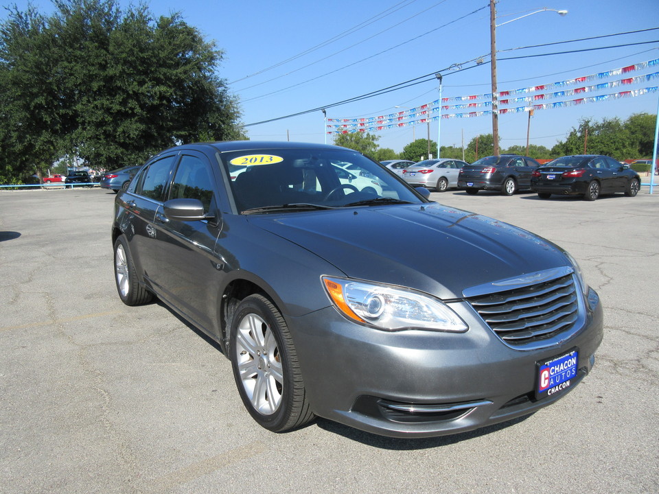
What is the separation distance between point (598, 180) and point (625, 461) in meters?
16.6

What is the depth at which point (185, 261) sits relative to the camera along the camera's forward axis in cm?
370

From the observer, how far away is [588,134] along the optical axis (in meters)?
78.2

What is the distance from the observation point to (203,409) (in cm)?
312

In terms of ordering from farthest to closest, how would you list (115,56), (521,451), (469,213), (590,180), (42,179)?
1. (42,179)
2. (115,56)
3. (590,180)
4. (469,213)
5. (521,451)

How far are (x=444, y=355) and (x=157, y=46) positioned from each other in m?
34.8

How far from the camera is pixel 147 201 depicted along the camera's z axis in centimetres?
470

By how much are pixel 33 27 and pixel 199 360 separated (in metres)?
36.7

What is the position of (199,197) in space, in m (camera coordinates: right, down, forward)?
(-0.94, -0.35, 3.72)

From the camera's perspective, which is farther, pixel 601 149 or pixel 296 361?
pixel 601 149

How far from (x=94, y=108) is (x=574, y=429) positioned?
112 feet

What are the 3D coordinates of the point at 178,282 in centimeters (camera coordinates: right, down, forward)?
(-115, 27, 391)

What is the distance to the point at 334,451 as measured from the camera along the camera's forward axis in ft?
8.66

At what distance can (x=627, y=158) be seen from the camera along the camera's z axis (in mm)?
76312

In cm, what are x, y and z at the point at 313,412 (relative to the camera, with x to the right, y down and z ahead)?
(-8, 83, 259)

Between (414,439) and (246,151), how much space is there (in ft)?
7.56

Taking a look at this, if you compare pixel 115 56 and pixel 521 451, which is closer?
pixel 521 451

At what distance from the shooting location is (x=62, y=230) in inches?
451

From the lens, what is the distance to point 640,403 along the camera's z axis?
308 cm

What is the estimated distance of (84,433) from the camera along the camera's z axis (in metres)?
2.87

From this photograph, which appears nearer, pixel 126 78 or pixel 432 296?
pixel 432 296

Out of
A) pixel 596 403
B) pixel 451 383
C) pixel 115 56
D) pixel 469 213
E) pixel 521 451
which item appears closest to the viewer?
pixel 451 383

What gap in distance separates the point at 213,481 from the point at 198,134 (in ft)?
123
